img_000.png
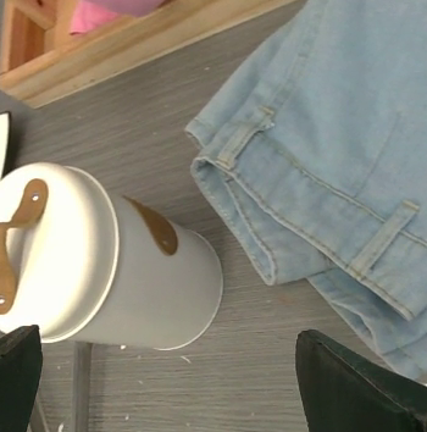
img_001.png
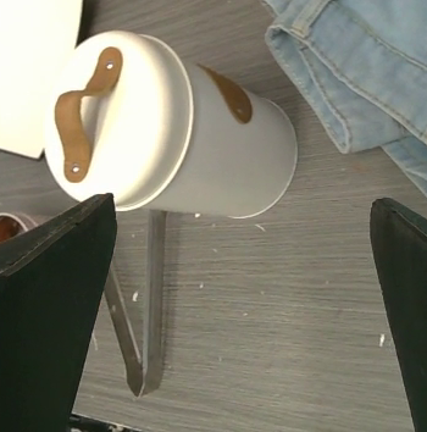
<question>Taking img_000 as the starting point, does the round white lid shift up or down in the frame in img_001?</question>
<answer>up</answer>
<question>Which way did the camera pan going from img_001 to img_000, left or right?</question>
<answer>right</answer>
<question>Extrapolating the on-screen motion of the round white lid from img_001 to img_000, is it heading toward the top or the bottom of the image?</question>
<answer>the bottom</answer>
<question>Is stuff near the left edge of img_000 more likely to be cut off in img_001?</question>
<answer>no</answer>
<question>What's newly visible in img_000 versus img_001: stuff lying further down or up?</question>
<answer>up</answer>
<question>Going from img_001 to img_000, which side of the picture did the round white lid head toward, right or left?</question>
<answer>left</answer>
